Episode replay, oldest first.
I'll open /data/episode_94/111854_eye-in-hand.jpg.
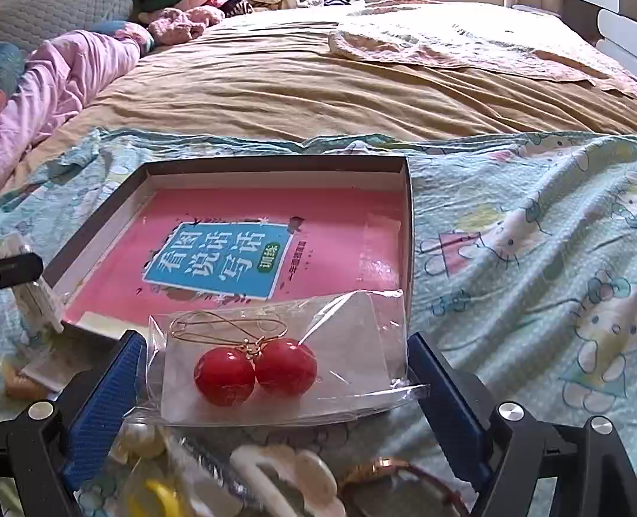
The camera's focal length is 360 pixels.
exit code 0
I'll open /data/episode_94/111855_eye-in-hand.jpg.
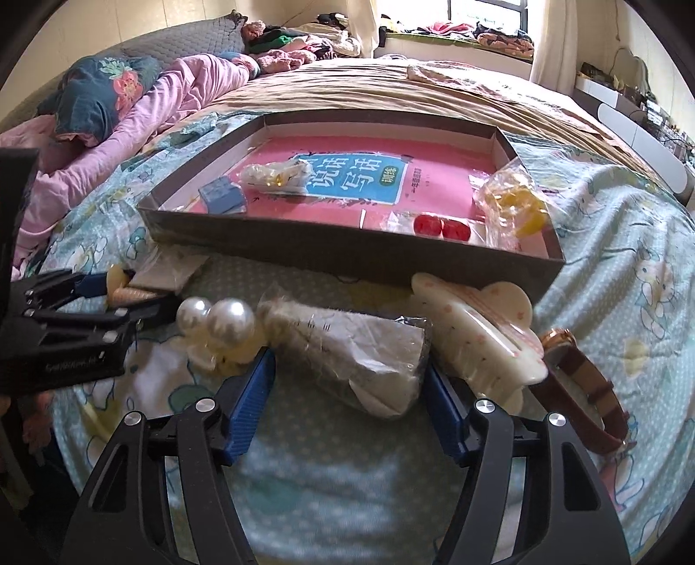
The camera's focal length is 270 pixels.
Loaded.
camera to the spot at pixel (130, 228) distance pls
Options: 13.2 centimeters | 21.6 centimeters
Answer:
21.6 centimeters
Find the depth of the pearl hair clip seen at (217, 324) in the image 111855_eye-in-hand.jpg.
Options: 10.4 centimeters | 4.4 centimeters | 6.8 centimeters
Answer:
10.4 centimeters
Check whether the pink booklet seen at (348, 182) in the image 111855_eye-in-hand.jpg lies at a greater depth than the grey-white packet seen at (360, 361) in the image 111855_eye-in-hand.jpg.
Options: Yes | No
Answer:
Yes
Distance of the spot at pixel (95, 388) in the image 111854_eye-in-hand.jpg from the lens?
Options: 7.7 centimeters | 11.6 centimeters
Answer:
7.7 centimeters
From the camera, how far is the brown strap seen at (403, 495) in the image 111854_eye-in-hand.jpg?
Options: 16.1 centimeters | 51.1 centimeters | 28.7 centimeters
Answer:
16.1 centimeters
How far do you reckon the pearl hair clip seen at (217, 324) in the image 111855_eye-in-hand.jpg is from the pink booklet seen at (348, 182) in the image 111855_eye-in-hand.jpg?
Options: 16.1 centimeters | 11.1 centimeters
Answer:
16.1 centimeters
